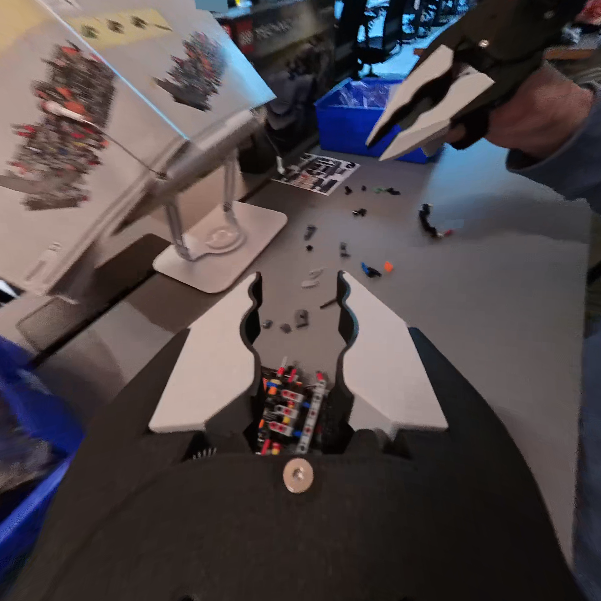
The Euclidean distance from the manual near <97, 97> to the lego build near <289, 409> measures 0.358 metres.
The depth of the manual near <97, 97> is 0.245 metres.
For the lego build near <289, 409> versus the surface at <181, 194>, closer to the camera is the lego build near <289, 409>.
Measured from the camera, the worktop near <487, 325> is 0.321 metres away.
